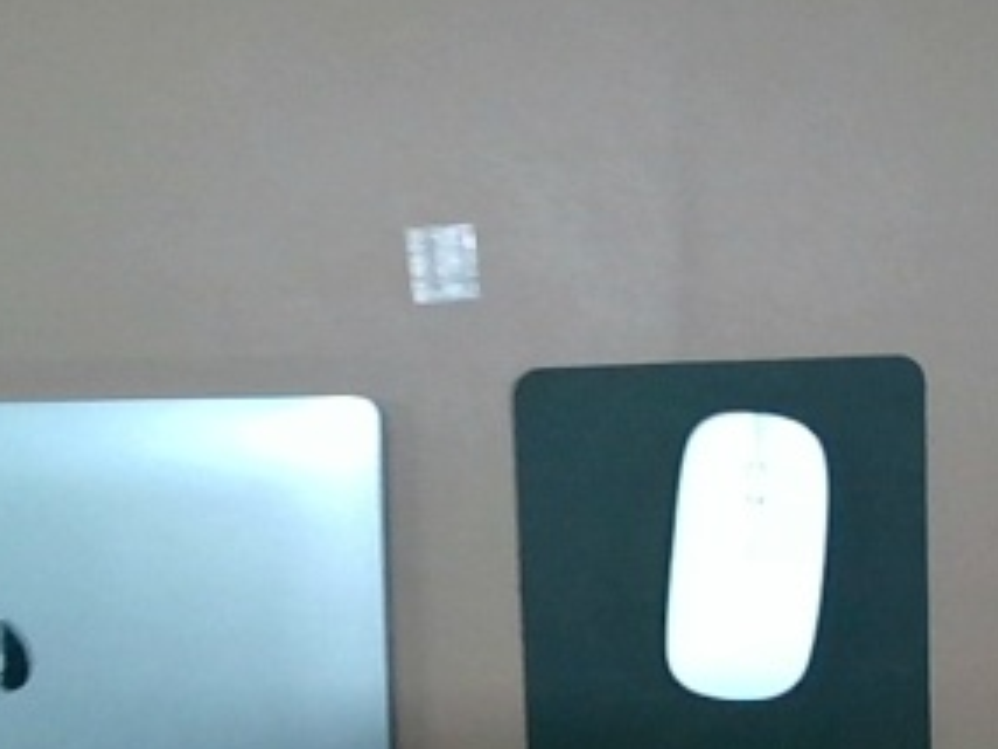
Real-world size check: the silver laptop or the white mouse, which is smaller?
The white mouse
In terms of the image's left and right, which way does the silver laptop go to reach the white mouse?
Right
Given that the tiny white scrap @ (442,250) won't move, must the silver laptop go left or right to reach it?
Right
Image-space vertical direction needed to move the silver laptop onto the tiny white scrap: up or down?
Up
vertically in the picture, does the white mouse go down or up to reach the tiny white scrap?
Up
